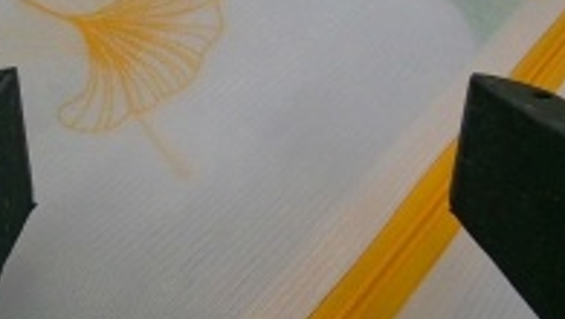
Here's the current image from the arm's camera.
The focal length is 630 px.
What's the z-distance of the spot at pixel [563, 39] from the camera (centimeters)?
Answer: approx. 17.4 cm
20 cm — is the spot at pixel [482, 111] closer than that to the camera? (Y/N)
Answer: Y
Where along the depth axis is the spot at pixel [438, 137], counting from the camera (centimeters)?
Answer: approx. 15.2 cm
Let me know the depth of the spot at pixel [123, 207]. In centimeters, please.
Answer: approx. 12.5 cm
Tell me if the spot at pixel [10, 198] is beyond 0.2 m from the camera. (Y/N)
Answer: N
